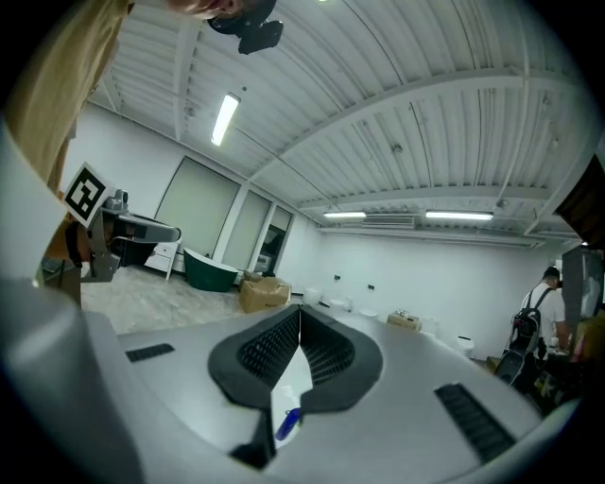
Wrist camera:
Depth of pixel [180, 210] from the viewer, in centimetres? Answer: 257.1 centimetres
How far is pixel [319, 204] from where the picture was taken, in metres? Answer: 3.635 metres
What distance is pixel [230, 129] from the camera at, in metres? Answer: 1.937 metres
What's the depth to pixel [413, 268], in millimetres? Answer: 2830 millimetres
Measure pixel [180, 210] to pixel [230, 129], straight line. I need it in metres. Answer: 2.049 metres
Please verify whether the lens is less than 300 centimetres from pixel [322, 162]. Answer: yes
